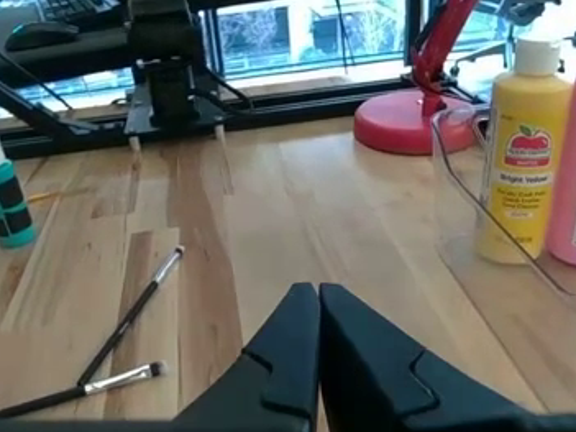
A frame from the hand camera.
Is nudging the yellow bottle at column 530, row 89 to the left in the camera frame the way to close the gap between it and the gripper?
yes
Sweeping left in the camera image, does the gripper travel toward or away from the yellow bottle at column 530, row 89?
away from
